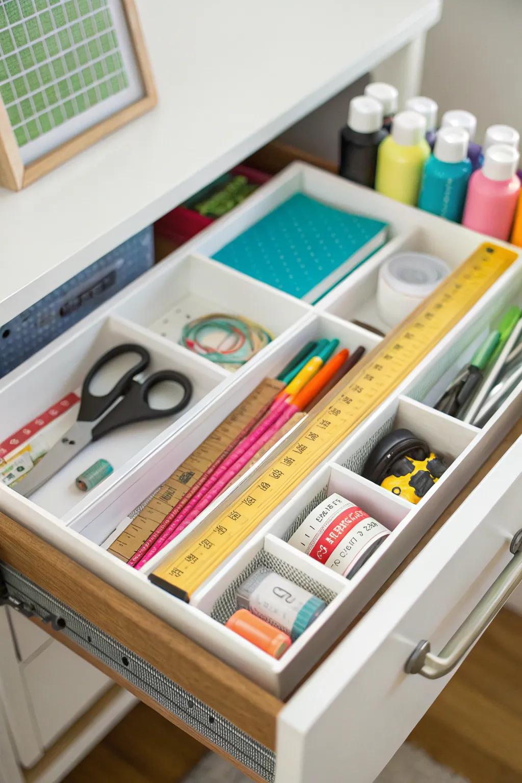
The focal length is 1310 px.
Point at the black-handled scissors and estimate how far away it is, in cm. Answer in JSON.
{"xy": [107, 412], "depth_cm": 91.6}
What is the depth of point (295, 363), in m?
0.94
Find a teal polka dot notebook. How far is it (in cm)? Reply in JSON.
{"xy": [304, 246], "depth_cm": 104.5}
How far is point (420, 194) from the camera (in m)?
1.06
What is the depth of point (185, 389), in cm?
91.2
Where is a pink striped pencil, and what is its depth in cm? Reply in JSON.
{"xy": [217, 486], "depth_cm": 84.4}
